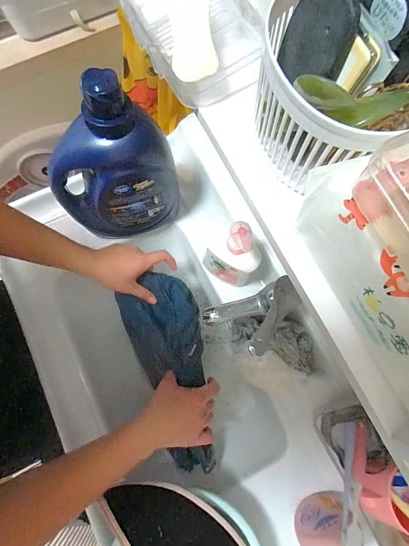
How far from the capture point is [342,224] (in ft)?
0.526

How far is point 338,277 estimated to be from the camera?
0.639 ft

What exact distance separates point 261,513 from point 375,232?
560mm

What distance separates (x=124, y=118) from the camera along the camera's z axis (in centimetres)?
35.6

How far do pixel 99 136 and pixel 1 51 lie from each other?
19.93 inches

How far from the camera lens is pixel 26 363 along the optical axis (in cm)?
52.5

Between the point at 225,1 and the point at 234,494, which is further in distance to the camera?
the point at 234,494

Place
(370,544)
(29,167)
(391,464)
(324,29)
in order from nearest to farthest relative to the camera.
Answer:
1. (324,29)
2. (391,464)
3. (370,544)
4. (29,167)

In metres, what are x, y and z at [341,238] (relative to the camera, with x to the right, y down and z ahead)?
(0.078, -0.020, 0.168)

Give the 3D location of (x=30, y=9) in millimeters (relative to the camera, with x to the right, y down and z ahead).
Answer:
(-347, -523, 588)

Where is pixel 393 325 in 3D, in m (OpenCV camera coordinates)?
(0.103, 0.029, 0.162)

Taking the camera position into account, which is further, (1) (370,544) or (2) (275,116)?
(1) (370,544)

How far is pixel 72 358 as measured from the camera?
544 millimetres

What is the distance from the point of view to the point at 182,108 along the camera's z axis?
0.607 metres

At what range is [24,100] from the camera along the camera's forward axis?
0.699m

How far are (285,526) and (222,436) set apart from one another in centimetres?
16.8

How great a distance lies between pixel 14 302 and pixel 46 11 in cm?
58.9

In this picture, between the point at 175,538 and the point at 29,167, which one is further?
the point at 29,167

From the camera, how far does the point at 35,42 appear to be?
2.098ft

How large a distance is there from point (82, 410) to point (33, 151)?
52.2 centimetres

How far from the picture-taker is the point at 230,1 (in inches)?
9.68

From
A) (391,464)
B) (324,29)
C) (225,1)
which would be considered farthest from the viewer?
(391,464)

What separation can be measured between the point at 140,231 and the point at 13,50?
491mm
